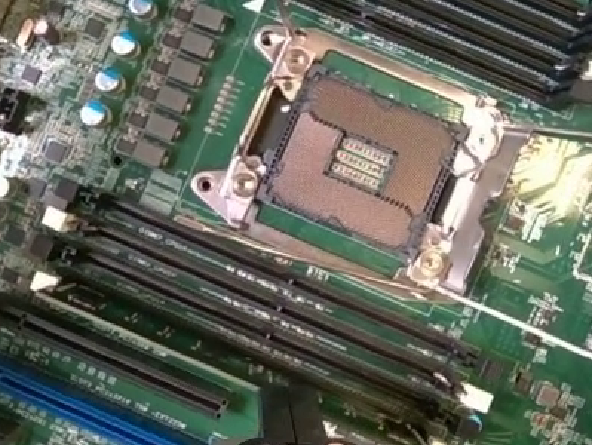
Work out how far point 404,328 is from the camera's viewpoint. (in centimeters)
Point 404,328 sits about 20.6 cm away.
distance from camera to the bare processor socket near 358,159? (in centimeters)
That's 20.7 cm.
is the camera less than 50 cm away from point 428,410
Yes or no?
Yes.
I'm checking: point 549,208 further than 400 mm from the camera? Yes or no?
No.
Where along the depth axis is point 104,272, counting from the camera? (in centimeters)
19.8 cm or so.
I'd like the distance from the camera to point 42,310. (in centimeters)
20.0 cm or so.
